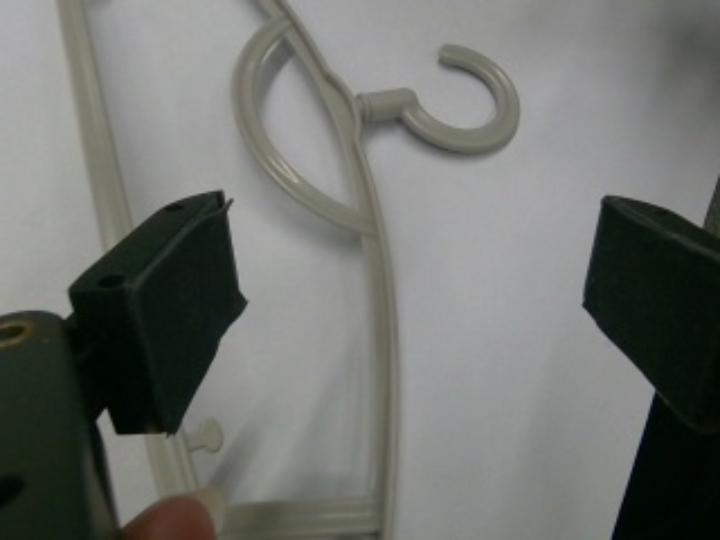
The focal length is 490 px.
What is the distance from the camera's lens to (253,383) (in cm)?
17.8

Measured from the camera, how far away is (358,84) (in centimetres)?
23.5

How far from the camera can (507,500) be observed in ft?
0.550

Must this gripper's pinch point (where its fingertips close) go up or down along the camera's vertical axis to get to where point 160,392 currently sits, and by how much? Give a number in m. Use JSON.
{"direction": "down", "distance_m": 0.024}

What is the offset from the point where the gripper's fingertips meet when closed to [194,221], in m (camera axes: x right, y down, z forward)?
(-0.041, -0.004, -0.016)

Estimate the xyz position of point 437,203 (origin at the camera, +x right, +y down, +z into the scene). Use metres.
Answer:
(0.034, -0.029, 0.212)

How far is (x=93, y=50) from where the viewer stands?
231 millimetres

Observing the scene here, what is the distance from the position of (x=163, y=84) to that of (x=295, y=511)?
0.621ft

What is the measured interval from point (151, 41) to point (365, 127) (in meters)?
0.110

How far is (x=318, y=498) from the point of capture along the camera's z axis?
0.165 metres

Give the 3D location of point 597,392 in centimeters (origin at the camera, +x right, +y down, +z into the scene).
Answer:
(9.3, 4.8, 18.5)

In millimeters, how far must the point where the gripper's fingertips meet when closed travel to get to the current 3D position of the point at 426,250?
97

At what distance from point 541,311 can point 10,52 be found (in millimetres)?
260

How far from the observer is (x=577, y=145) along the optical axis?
0.761 ft

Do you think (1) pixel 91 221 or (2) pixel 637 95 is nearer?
(1) pixel 91 221

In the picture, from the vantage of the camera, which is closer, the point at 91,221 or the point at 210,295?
the point at 210,295

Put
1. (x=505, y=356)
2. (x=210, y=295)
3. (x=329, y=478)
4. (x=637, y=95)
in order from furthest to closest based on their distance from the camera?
(x=637, y=95) → (x=505, y=356) → (x=329, y=478) → (x=210, y=295)

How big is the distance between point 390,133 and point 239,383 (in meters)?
0.127

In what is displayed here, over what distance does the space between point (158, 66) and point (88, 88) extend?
0.032 meters

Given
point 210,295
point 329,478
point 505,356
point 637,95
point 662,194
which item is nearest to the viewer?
point 210,295

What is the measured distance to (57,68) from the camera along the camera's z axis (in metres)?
0.225

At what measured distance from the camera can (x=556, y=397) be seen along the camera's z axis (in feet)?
0.601

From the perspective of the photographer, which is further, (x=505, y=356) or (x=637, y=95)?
(x=637, y=95)

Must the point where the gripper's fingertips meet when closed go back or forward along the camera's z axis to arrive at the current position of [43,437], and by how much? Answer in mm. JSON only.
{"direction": "back", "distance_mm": 53}

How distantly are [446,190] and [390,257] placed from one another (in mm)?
43

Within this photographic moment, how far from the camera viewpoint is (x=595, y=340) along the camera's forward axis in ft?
0.633

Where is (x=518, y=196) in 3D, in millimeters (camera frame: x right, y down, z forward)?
(72, -33, 217)
